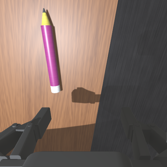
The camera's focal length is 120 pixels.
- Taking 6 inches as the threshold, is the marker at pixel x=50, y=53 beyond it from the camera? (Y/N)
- Y
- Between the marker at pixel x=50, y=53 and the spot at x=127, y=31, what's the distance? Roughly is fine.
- 6 inches
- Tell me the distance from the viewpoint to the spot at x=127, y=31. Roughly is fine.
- 9 inches
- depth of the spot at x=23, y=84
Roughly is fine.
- 10 inches
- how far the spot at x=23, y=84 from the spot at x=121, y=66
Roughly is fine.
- 8 inches
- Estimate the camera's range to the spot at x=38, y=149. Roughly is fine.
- 13 inches
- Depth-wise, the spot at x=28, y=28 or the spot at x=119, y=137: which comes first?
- the spot at x=28, y=28
